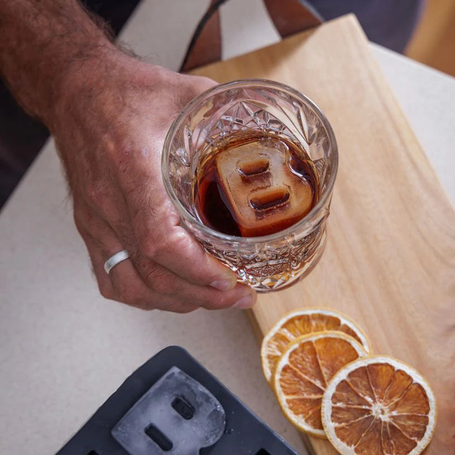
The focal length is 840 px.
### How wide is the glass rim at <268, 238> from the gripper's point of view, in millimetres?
approx. 85 millimetres

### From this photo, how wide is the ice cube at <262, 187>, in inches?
approx. 1.9 inches

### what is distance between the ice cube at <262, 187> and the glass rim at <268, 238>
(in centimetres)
approx. 4.0 centimetres

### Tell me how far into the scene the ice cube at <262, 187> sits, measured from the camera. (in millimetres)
approx. 424 millimetres

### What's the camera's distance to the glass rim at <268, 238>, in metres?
approx. 0.393 metres

